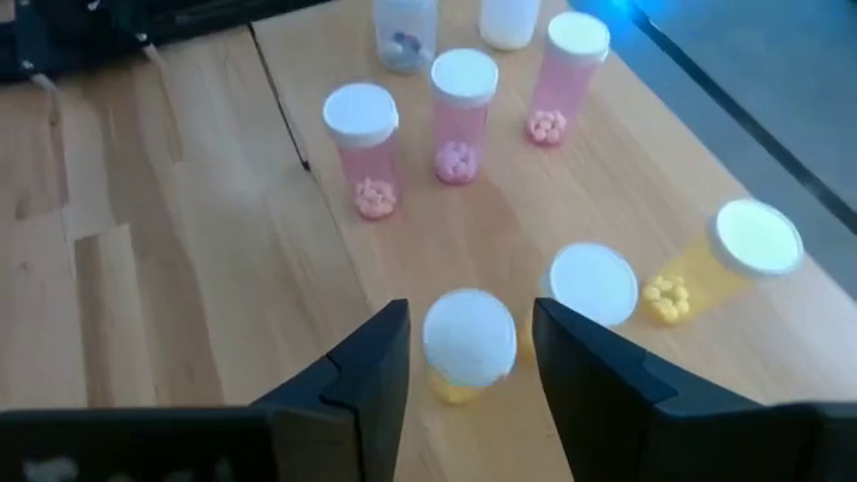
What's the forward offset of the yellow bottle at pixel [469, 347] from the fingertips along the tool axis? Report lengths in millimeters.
approx. 7mm

